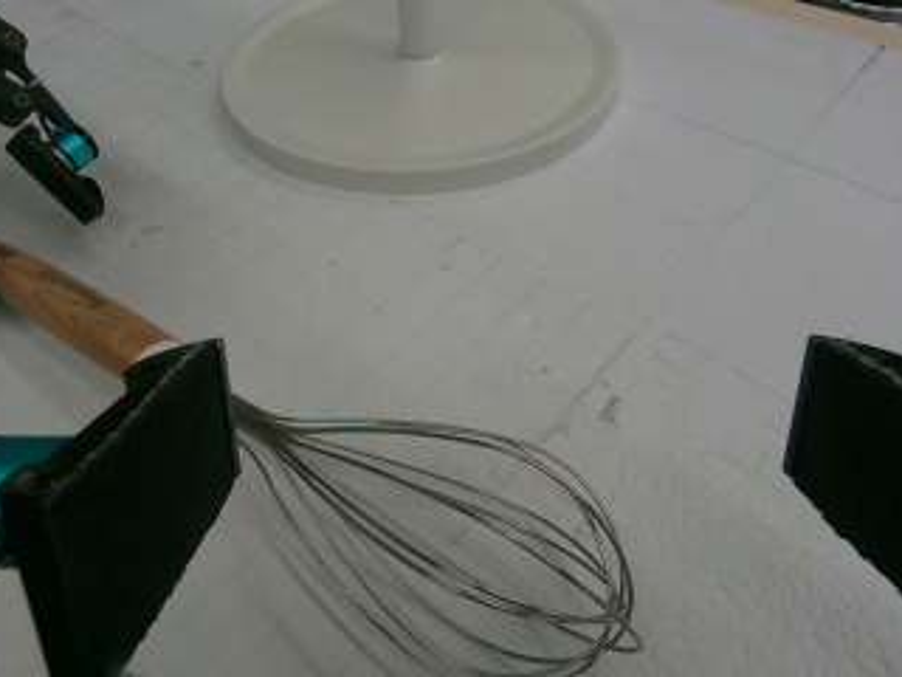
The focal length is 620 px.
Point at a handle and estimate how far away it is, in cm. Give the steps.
Location: (77, 314)
Edges: (48, 329), (78, 281)
Apparent size = sqrt((78 - 48)^2 + (329 - 281)^2) = 57 px
Real size: about 1.9 cm
Depth = focal length * real size / apparent size = 620 * 1.9 / 57 = 20.7 cm
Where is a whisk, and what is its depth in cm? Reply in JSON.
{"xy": [455, 531], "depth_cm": 17.0}
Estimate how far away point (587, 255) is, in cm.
23.6
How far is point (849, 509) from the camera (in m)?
0.082
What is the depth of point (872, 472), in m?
0.078
